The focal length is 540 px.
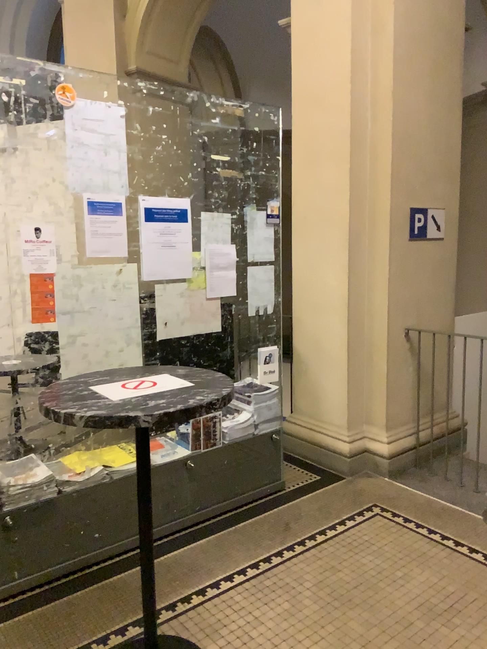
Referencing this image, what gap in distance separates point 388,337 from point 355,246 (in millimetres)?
671

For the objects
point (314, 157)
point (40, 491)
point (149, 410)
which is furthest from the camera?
point (314, 157)

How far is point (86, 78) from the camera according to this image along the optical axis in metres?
2.48

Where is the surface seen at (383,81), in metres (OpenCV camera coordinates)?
(0.91, -1.53, 3.49)

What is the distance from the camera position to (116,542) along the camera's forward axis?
281cm

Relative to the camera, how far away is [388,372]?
12.3 feet

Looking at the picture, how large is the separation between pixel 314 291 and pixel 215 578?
203 centimetres

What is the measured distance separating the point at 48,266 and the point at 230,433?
59.1 inches

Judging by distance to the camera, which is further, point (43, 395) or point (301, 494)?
point (301, 494)

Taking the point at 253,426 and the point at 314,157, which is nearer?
the point at 253,426

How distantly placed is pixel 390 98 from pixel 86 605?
3378 mm

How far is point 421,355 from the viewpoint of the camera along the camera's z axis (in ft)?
12.6

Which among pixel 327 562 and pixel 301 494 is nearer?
pixel 327 562

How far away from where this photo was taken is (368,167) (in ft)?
11.8

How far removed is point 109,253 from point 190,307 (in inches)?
21.8

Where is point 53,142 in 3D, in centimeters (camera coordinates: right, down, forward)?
(-84, -78, 240)

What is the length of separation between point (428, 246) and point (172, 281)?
79.3 inches

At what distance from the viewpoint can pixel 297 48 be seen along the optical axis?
12.0ft

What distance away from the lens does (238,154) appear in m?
3.05

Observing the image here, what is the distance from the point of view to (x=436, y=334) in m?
3.94

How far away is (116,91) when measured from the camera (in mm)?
2582

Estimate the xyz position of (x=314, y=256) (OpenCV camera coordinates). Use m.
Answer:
(0.51, -0.43, 3.81)

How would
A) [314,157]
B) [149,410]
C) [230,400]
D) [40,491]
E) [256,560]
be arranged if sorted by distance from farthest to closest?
[314,157] > [230,400] > [256,560] > [40,491] > [149,410]
